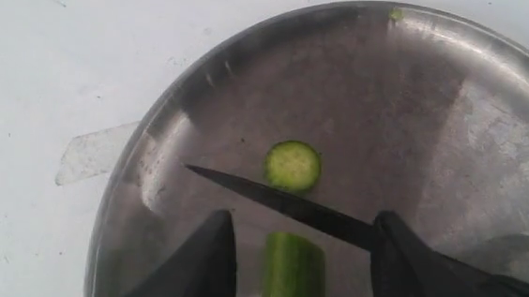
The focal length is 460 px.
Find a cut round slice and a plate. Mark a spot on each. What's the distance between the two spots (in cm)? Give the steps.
Cut round slice: pixel (294, 164), depth ≈ 19.9 cm
Plate: pixel (506, 134), depth ≈ 24.0 cm
Difference across the image ≈ 11.0 cm
Depth difference = 24.0 - 19.9 = 4.1 cm
Distance = √(difference across the image² + depth difference²) = √(11.0² + 4.1²) = 11.7 cm
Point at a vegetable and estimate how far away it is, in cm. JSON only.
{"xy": [294, 292], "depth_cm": 17.0}
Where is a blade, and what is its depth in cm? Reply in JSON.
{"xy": [281, 201], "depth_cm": 20.6}
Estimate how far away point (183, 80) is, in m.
0.213
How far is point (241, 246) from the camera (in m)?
0.197
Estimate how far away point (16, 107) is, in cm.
20.6
